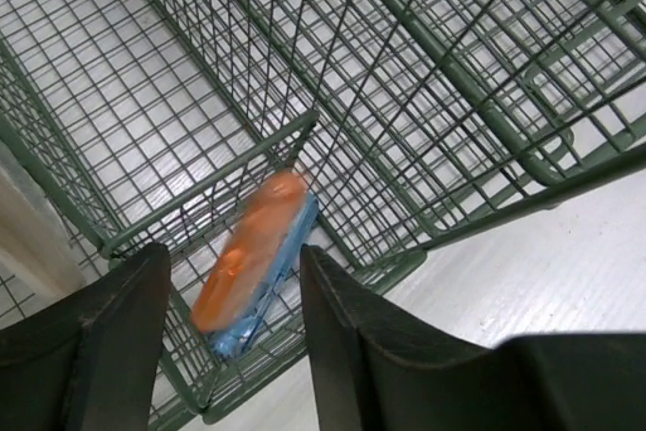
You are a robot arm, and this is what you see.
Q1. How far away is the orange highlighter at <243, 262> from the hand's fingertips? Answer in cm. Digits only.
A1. 6.1

